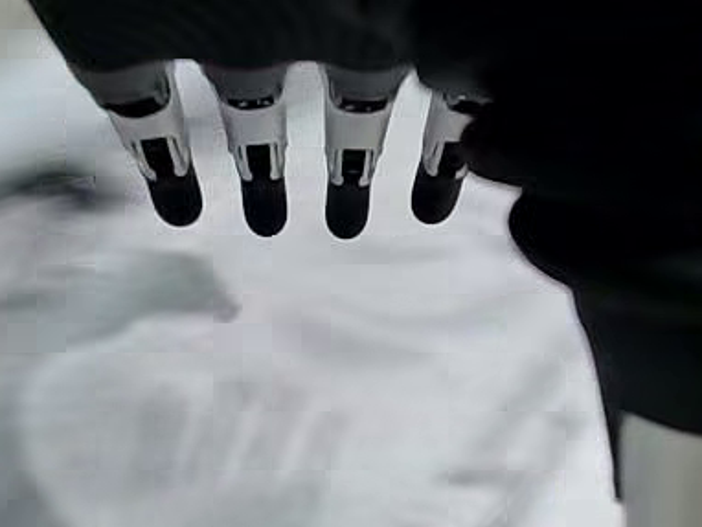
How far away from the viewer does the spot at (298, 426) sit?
20.3 centimeters
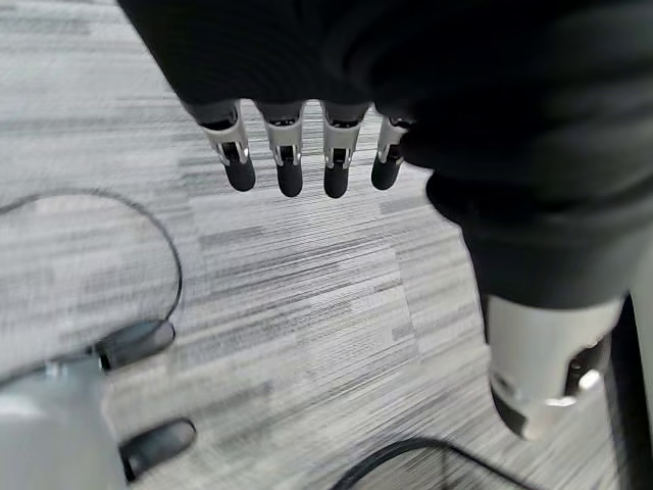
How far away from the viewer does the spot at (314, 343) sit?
68.2 centimeters
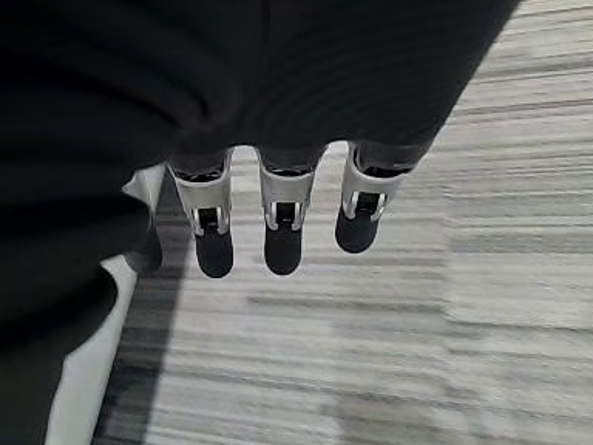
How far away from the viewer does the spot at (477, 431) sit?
55.7 centimeters
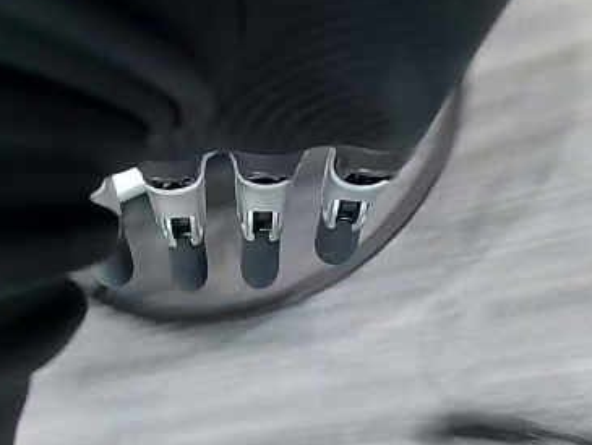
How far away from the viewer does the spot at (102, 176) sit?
6.5 centimeters
